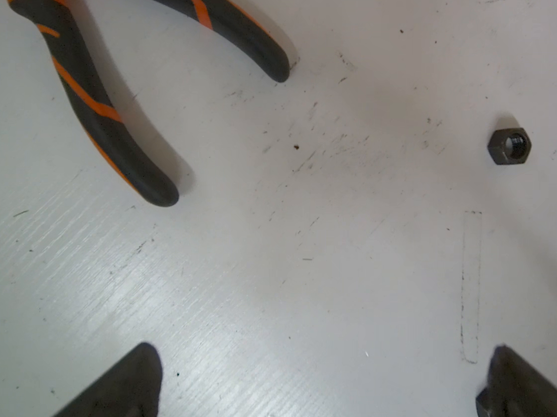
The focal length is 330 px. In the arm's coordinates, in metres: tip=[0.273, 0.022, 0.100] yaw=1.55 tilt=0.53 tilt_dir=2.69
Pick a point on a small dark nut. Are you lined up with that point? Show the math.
Small dark nut: at (510, 146)
Going straight down, the gripper lands at: (282, 277)
Error right in the image ≈ 0.136 m
Error up in the image ≈ 0.069 m
Image right, in the arm's axes = (cos(yaw), sin(yaw)) = (cos(1.55), sin(1.55)) = (0.021, 1.000)
Image up, in the arm's axes = (-sin(yaw), cos(yaw)) = (-1.000, 0.021)
Move = error right × image right + error up × image up = 0.136 × (0.021, 1.000) + 0.069 × (-1.000, 0.021) = (-0.066, 0.137) m
Target = tip + move = (0.273, 0.022) + (-0.066, 0.137) = (0.207, 0.159) m
Length of the move = √((-0.066)² + 0.137²) = 0.152 m
Lined up (within 0.02 m)? 0.152 ≥ 0.02, so no
